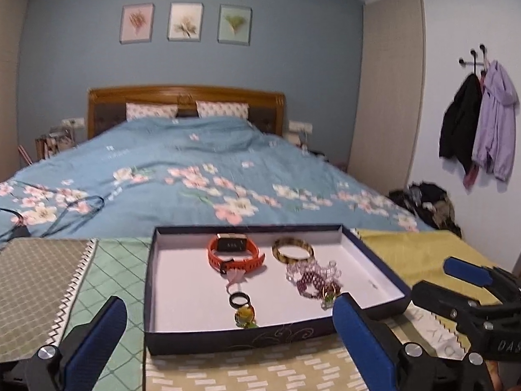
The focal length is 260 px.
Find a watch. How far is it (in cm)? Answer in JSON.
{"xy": [222, 242], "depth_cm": 34.8}
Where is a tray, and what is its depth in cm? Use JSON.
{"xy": [188, 310], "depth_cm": 25.0}
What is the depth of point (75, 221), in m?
0.601
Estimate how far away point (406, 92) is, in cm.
159.1
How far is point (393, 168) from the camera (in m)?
1.892
